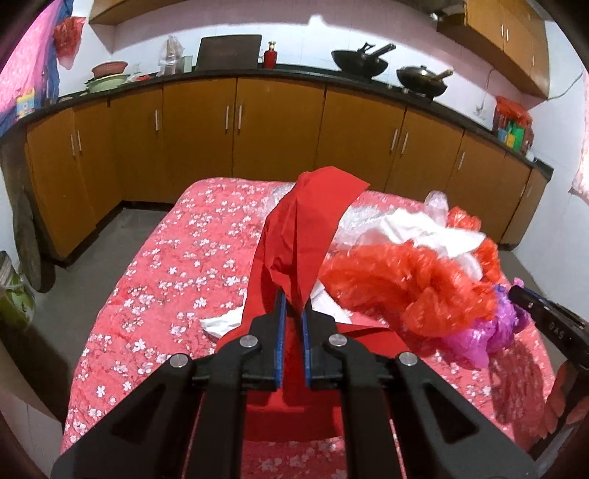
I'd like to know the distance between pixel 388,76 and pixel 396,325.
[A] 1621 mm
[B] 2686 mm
A
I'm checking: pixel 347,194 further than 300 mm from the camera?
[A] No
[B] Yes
A
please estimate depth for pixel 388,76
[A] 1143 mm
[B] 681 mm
A
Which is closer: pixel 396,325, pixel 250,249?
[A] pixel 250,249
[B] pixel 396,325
B
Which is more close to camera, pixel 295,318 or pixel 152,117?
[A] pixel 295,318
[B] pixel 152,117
A
